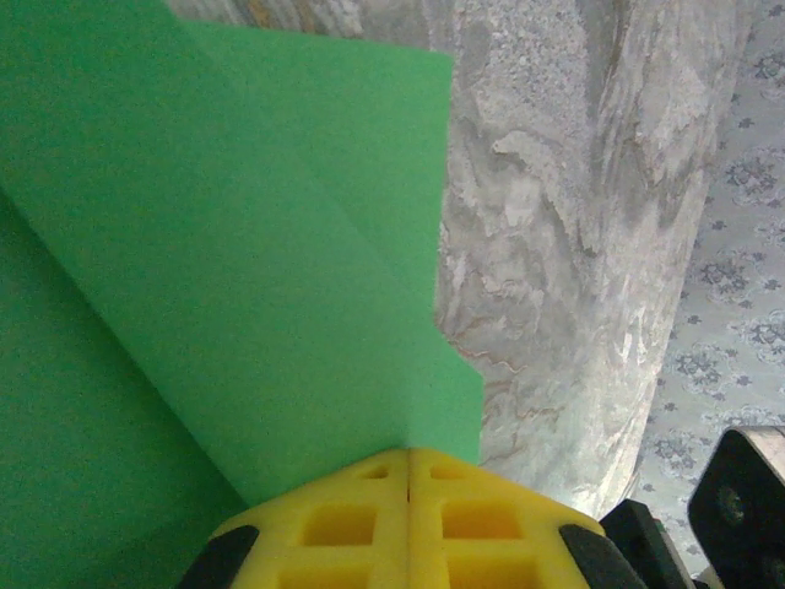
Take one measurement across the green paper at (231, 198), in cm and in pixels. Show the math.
Physical size ~ 6.3 cm
Edges: (214, 29), (262, 499)
Size in the image = sqrt((262 - 214)**2 + (499 - 29)**2) = 472 px
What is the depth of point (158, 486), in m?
0.06
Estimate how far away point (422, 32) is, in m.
0.09
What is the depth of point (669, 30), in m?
0.23
